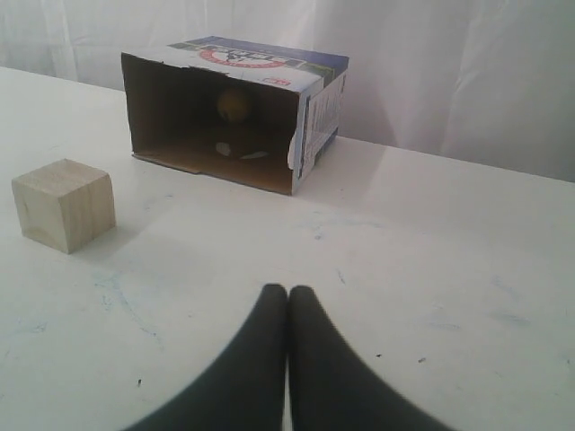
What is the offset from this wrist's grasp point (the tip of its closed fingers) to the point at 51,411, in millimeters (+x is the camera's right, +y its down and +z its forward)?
(-151, 106, 167)

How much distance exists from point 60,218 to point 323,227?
0.265 meters

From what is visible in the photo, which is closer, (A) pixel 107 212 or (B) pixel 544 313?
(B) pixel 544 313

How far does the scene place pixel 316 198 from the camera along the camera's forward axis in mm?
558

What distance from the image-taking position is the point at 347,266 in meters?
0.443

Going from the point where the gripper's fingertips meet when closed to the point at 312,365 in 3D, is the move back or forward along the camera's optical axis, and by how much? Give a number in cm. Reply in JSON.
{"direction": "back", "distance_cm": 4.4}

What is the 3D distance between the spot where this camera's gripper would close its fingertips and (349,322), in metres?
0.271

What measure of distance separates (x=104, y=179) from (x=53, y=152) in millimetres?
226

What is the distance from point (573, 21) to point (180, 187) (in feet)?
1.948

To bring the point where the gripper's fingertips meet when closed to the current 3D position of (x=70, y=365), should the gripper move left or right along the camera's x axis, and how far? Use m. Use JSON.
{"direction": "left", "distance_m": 0.154}

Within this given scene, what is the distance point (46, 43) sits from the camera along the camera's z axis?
1.014 m

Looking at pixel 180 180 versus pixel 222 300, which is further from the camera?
pixel 180 180

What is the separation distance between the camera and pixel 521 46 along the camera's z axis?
2.184 feet

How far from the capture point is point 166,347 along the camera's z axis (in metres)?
0.338

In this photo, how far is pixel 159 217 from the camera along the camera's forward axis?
0.492 m

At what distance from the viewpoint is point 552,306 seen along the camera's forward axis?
16.38 inches

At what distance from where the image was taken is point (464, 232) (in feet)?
1.695

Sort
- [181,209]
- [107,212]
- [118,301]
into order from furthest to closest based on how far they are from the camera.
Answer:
1. [181,209]
2. [107,212]
3. [118,301]

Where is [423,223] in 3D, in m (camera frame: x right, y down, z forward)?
(0.162, 0.031, 0.527)

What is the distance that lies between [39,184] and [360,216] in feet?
1.112

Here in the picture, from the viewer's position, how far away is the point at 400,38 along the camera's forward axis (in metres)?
0.719

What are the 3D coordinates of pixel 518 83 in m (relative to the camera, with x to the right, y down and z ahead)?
(0.357, -0.176, 0.689)

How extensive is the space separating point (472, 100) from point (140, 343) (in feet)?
2.040

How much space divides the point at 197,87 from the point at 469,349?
54.5 cm

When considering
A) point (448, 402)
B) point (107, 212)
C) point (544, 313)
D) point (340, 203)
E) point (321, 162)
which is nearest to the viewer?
point (448, 402)

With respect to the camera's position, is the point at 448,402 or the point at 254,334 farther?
the point at 448,402

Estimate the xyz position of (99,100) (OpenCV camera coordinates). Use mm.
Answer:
(-341, -177, 811)
